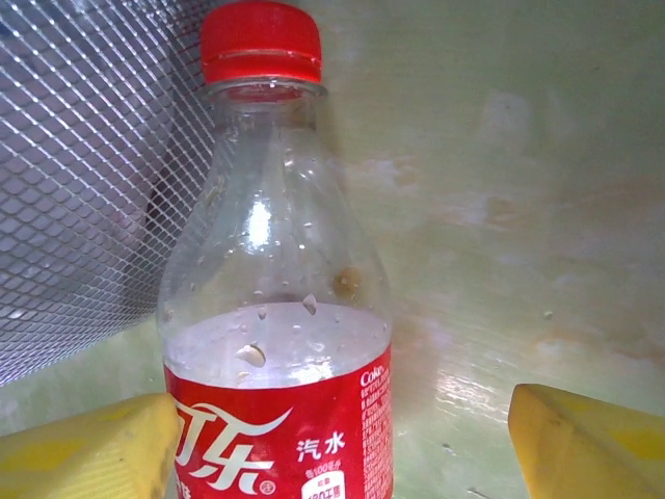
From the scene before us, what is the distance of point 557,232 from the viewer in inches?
4.29

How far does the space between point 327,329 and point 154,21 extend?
90 mm

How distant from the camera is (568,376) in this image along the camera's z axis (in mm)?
114

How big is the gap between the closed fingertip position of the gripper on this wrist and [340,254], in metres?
0.04

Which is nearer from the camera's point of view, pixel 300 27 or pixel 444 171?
pixel 300 27

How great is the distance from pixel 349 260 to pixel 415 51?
6.4cm

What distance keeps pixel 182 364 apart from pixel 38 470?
0.03 meters

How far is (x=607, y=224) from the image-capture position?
0.10 m

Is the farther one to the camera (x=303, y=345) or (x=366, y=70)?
(x=366, y=70)

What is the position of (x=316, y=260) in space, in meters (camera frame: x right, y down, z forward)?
(-0.005, 0.002, 0.098)

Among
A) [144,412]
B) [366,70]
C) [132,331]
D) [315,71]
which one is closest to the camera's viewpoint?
[144,412]

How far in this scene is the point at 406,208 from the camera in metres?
0.12

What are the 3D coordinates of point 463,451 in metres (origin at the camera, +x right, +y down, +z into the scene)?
(0.042, 0.065, 0.130)

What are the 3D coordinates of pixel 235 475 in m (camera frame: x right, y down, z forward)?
(-0.022, 0.050, 0.089)

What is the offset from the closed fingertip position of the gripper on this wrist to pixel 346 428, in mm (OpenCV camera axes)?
(1, 5, 0)

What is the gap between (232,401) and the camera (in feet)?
0.29

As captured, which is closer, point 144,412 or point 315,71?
point 144,412

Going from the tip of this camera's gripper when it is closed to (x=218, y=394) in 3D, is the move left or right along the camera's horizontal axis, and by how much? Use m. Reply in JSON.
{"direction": "left", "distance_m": 0.027}

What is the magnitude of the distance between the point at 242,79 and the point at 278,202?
30 mm

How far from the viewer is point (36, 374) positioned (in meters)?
0.23

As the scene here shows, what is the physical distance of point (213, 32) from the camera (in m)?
0.10

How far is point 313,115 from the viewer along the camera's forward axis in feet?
0.36

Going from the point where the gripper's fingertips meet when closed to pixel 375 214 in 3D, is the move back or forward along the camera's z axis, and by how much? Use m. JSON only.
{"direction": "forward", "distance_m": 0.037}

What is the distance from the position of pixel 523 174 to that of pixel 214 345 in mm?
91

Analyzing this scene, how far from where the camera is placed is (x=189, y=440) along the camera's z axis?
93mm

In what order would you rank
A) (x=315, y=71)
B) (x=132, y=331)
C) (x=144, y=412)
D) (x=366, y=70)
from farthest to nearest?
(x=132, y=331)
(x=366, y=70)
(x=315, y=71)
(x=144, y=412)

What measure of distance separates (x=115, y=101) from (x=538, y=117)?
111 millimetres
